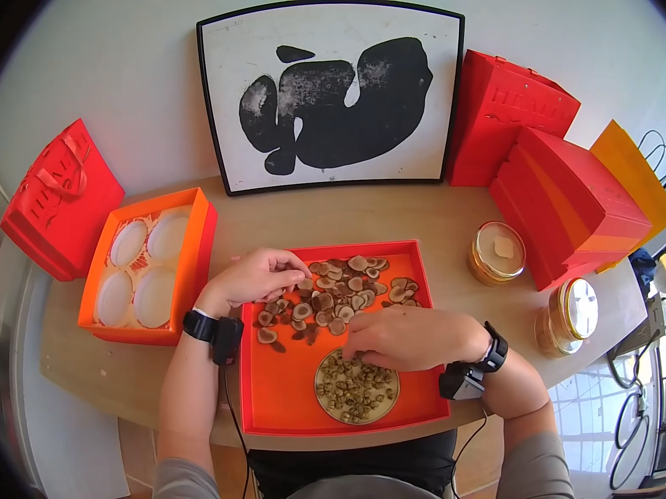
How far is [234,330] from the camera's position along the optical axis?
0.307 meters

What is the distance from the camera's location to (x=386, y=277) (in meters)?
0.430

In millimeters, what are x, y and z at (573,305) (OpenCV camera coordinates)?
(412, 94, 287)

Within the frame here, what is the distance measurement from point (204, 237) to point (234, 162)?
0.547 feet

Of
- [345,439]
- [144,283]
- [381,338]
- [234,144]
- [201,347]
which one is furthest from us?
[234,144]

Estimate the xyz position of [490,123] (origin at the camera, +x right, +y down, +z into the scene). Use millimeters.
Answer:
(314, -261, 401)

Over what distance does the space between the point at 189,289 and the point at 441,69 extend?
0.607 metres

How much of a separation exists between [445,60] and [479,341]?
0.480 m

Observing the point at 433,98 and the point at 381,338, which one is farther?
the point at 433,98

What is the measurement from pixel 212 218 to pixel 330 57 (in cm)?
39.8

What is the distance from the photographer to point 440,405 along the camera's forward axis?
319 mm

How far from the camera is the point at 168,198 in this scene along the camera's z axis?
46.4cm

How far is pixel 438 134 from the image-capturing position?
18.37 inches

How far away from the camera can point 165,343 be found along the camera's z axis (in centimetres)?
30.9

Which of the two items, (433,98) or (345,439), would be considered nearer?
(345,439)

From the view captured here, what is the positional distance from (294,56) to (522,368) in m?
0.588

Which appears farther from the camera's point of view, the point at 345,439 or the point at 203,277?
the point at 203,277

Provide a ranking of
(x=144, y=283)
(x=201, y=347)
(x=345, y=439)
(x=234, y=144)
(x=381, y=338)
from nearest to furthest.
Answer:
(x=381, y=338) < (x=345, y=439) < (x=201, y=347) < (x=144, y=283) < (x=234, y=144)

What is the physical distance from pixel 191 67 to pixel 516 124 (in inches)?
26.33

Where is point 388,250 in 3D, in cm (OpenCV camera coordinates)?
(9.7, 0.2, 44.8)

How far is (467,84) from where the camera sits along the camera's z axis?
1.266 feet

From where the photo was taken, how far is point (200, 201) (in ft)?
1.481

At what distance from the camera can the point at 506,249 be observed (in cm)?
39.3
